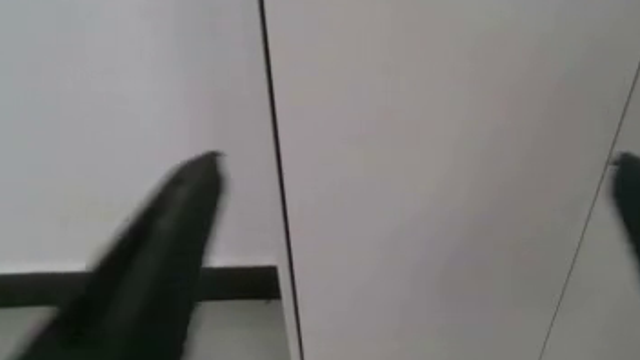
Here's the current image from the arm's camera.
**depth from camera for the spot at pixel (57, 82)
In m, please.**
about 0.617 m

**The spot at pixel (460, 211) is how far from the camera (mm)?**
about 427 mm

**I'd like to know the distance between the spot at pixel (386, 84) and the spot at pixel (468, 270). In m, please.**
about 0.192 m

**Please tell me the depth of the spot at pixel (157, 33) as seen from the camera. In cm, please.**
about 58.0 cm

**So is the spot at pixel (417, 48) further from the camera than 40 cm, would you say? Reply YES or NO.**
NO

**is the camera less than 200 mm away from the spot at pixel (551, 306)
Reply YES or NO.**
NO

